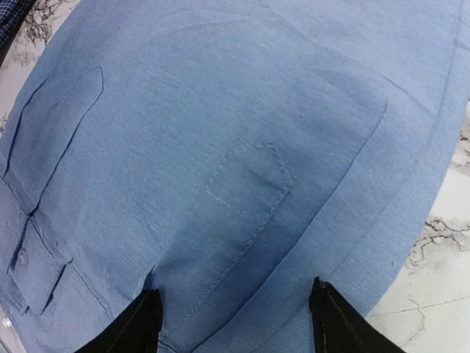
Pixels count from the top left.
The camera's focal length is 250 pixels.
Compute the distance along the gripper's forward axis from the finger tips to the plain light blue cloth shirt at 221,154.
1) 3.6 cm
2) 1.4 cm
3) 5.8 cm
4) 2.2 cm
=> 1) 3.6 cm
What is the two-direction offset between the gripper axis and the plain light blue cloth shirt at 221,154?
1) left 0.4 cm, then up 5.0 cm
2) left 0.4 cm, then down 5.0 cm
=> 1) left 0.4 cm, then up 5.0 cm
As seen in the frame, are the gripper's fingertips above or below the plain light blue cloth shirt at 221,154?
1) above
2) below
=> 2) below
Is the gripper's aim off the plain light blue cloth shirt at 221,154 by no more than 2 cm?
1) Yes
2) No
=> 2) No
